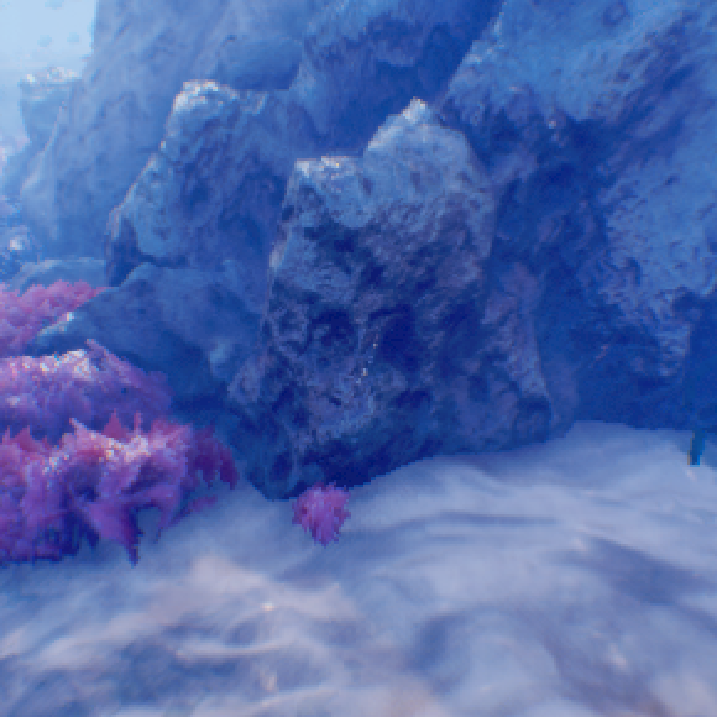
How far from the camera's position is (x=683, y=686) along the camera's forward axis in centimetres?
397

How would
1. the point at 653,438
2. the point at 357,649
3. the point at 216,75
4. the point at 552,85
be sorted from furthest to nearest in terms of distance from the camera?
the point at 216,75 > the point at 653,438 > the point at 552,85 > the point at 357,649

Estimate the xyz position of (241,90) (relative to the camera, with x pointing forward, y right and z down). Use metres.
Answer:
(8.02, -1.22, -2.79)

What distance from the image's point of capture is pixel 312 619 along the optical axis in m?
4.49

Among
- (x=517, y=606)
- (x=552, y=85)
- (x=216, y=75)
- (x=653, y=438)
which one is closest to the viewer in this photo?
(x=517, y=606)

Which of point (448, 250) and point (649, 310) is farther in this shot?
point (649, 310)

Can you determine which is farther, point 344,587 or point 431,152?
point 431,152

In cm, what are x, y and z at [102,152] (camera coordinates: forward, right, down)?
(932, -308, -249)

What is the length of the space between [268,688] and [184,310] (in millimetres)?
3715

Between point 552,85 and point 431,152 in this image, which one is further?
point 552,85

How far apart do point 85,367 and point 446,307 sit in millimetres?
3011

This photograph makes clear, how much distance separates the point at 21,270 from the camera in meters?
9.63

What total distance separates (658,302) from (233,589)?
166 inches

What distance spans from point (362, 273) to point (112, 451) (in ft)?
6.94

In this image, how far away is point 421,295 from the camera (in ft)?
19.7

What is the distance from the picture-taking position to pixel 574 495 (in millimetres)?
5852

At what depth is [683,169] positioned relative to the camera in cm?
664

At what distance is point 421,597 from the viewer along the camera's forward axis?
4.60m

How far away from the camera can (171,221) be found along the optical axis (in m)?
6.95

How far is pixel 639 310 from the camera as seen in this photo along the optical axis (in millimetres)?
6801

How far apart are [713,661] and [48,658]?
357 cm

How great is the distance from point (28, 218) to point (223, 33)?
14.9 feet

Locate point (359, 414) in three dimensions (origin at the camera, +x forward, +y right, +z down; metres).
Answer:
(5.77, 0.00, 0.39)
